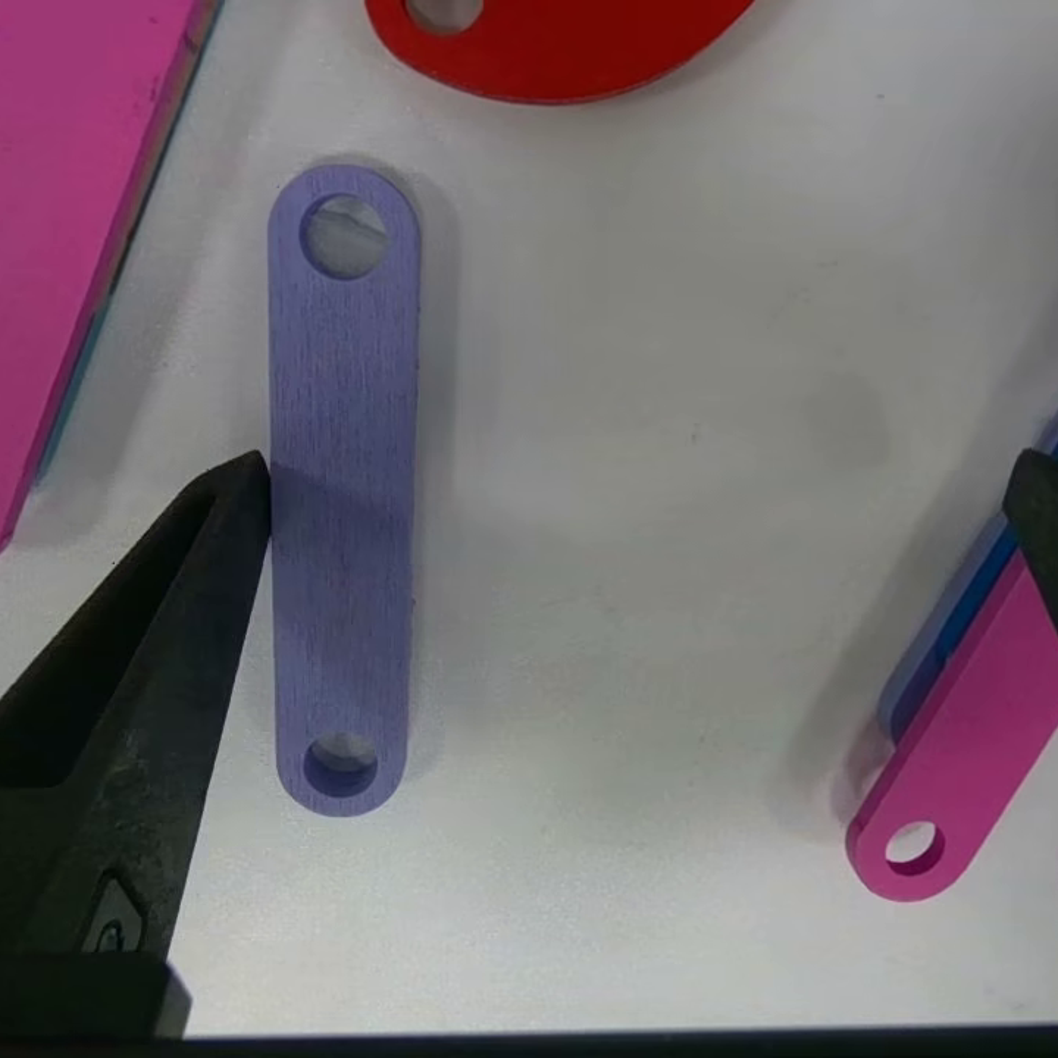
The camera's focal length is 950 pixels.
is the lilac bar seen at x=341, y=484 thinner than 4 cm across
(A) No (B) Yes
(B)
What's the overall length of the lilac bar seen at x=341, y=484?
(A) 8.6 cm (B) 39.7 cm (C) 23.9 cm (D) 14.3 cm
(A)
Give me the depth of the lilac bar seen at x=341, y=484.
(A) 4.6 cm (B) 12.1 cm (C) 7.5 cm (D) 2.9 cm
(B)
